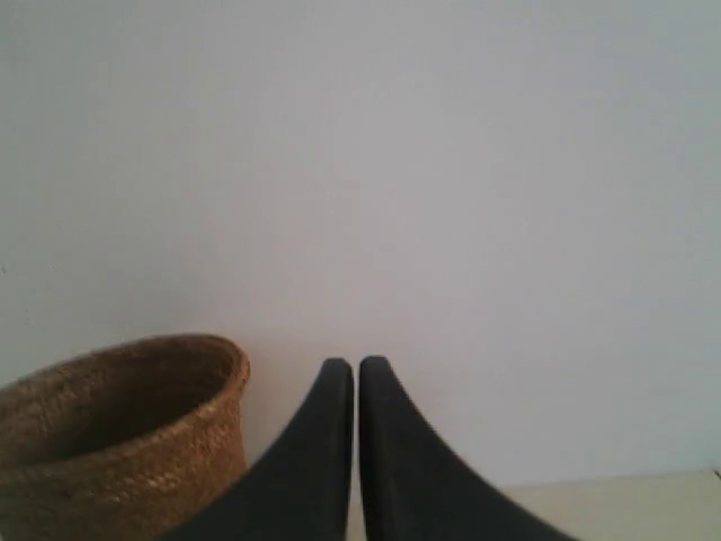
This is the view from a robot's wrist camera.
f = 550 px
- I need to know: is the spot at (26, 276) nearer the camera than the spot at (132, 513) is? Return a boolean.
- False
- Tell me how far into the scene the spot at (249, 30) sits, measured from the camera. (Unit: cm)
- About 55.4 centimeters.
- Using depth, how far is the spot at (17, 249) from the spot at (132, 513) in cm?
- About 33.5 centimeters.
- Say whether the spot at (142, 152) is located less than 40 centimeters from the camera that shot this. Return a boolean.
- False
